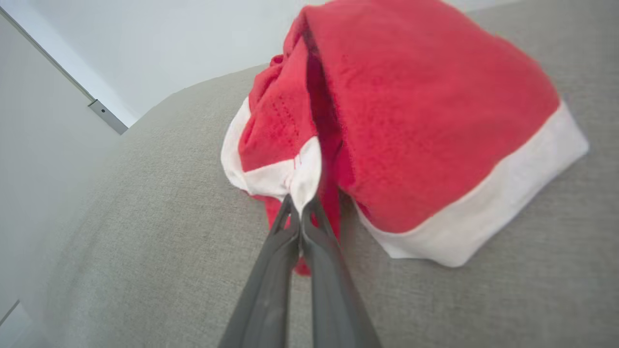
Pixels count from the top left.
Query: How much more remote from the camera is the spot at pixel (53, 139) than the spot at pixel (197, 217)?
A. 11.7 cm
B. 61.9 cm
C. 20.4 cm
D. 35.5 cm
Result: B.
Query: Find the distance between the spot at pixel (269, 44) and the camera.
A. 56.6 cm
B. 111.5 cm
Result: A.
Query: Guess how far the spot at pixel (470, 332) is from the lens.
A. 8.8 cm
B. 2.6 cm
C. 4.8 cm
D. 16.1 cm
Result: A.
Query: How far from the camera would you say the spot at pixel (186, 154) is?
A. 44.9 cm
B. 26.9 cm
C. 75.0 cm
D. 125.1 cm
Result: B.
Query: What's the z-distance of the spot at pixel (221, 249) from the camera?
A. 16.6 cm
B. 7.6 cm
Result: A.
